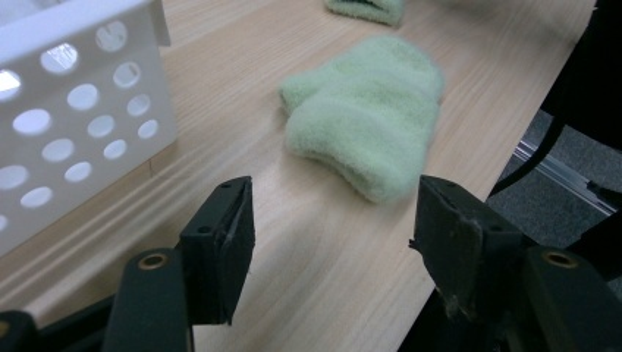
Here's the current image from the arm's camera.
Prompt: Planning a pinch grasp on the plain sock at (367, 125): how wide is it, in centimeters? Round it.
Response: 8 centimeters

